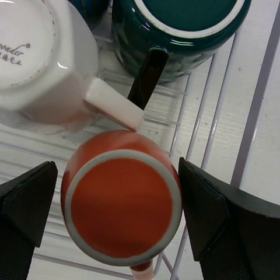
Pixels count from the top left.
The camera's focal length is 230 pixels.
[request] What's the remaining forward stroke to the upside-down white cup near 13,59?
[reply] 0.4 inches
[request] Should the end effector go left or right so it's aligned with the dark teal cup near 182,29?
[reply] Right
